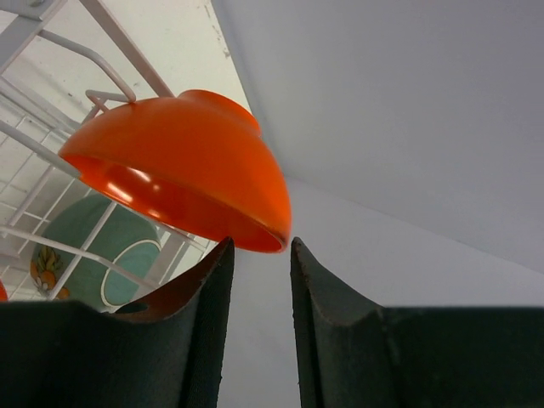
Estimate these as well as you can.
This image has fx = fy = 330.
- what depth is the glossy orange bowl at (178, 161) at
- It's roughly 4.5 in from the lens.
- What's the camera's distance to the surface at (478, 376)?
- 1.4 in, roughly.
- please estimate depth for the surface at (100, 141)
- Roughly 4.5 in from the viewpoint.
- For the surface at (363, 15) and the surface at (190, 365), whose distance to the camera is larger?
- The surface at (363, 15), I'd say.
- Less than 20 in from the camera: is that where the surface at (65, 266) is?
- Yes.
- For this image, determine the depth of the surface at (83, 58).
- It's roughly 14.2 in from the lens.
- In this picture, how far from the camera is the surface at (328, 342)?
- Somewhere near 2.4 in.
